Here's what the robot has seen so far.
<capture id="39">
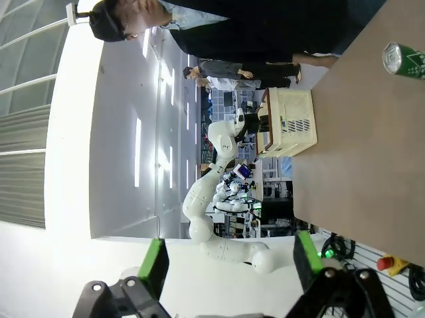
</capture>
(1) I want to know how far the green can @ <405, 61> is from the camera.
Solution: Approx. 0.27 metres
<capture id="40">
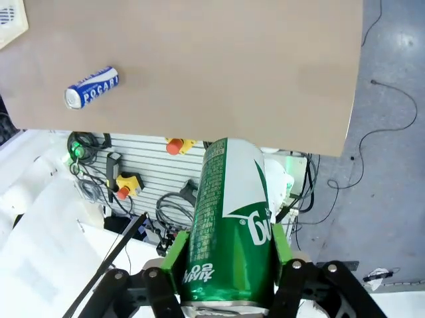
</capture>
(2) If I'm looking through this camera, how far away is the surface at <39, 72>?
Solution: Approx. 0.53 metres
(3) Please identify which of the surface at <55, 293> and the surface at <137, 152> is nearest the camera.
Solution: The surface at <137, 152>
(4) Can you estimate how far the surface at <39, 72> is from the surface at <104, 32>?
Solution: Approx. 0.30 metres
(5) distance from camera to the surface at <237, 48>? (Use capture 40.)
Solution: Approx. 0.37 metres
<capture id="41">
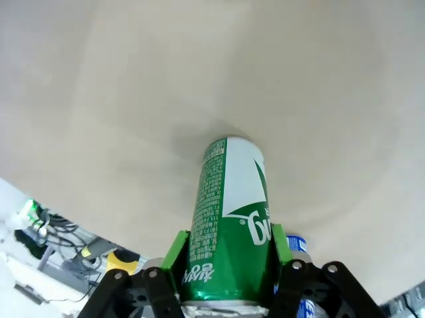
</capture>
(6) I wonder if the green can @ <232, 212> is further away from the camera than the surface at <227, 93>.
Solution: Nope
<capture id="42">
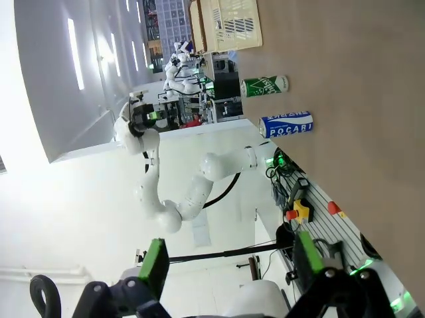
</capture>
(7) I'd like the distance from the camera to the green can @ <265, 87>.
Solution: Approx. 0.61 metres
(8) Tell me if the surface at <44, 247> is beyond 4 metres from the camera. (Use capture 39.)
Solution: Nope
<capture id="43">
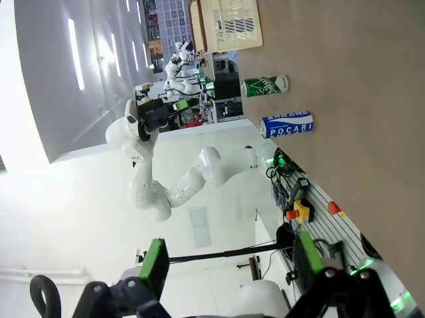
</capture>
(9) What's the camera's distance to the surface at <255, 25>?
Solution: Approx. 0.70 metres
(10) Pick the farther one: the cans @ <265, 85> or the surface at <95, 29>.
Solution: The surface at <95, 29>
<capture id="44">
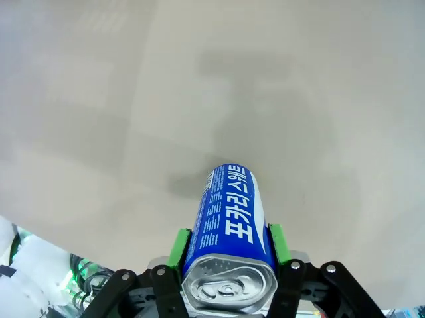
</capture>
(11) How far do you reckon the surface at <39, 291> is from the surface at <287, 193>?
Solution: Approx. 0.46 metres
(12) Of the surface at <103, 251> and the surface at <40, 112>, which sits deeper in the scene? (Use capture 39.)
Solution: The surface at <40, 112>
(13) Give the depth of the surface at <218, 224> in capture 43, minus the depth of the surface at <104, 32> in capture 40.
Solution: 2.09 metres
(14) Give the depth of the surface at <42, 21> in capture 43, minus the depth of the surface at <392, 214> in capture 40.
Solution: 0.24 metres
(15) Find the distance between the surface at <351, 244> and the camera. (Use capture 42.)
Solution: Approx. 0.61 metres
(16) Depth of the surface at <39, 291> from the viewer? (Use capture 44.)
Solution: Approx. 0.32 metres
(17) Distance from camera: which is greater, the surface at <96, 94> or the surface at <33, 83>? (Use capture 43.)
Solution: The surface at <96, 94>
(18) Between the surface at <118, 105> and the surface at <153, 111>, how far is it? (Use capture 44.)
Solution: Approx. 0.04 metres
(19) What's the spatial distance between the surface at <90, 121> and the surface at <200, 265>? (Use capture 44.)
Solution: Approx. 0.19 metres
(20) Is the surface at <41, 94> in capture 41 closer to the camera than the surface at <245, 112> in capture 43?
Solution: Yep
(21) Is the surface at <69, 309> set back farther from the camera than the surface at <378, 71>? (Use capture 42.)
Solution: Yep
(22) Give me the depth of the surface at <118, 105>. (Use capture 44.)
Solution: Approx. 0.21 metres
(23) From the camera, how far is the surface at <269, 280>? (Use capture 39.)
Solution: Approx. 1.98 metres
